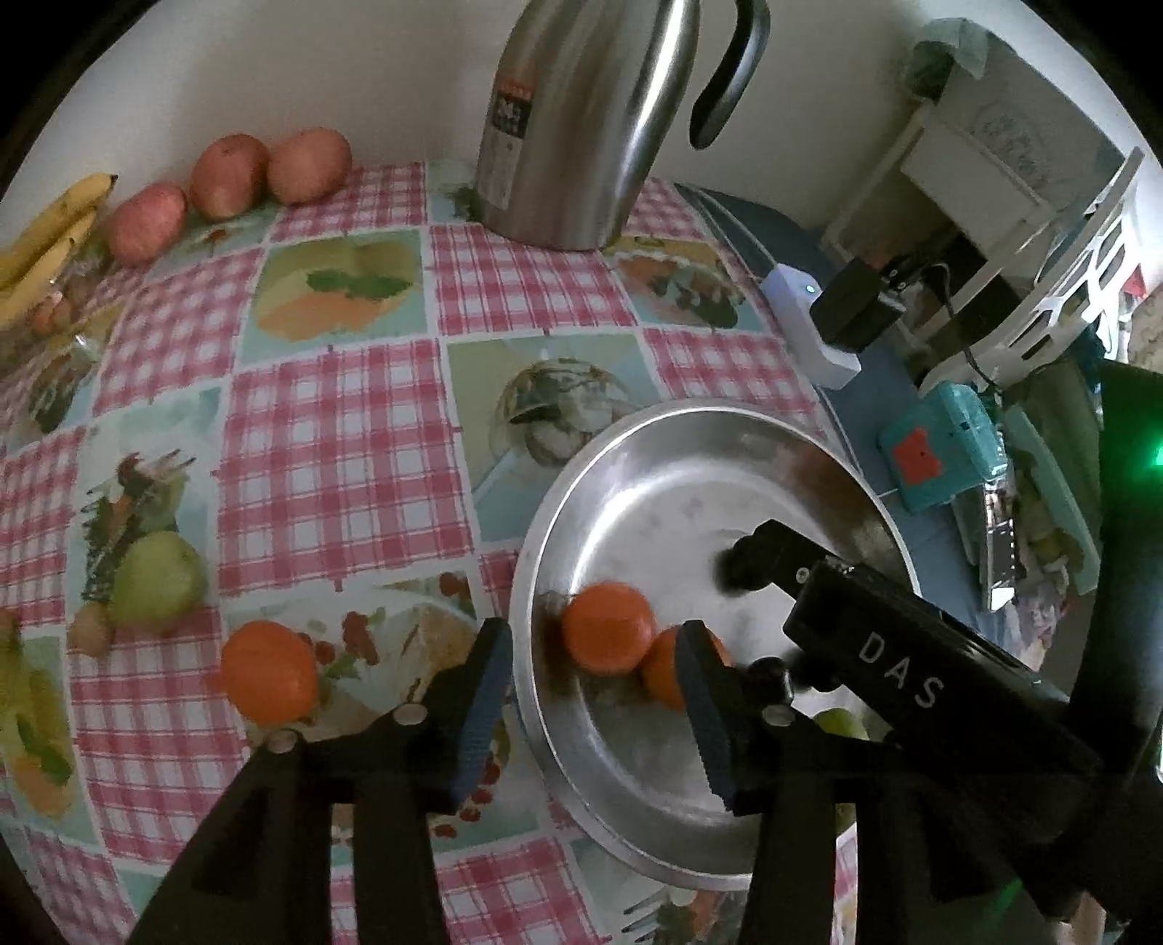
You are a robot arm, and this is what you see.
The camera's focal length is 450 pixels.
Q: Looking at the picture, what's the actual width of the orange at (608, 624) in millimetres?
A: about 34 millimetres
Q: Checking: how far is the wide metal bowl from my camera right now in millimetres?
A: about 208 millimetres
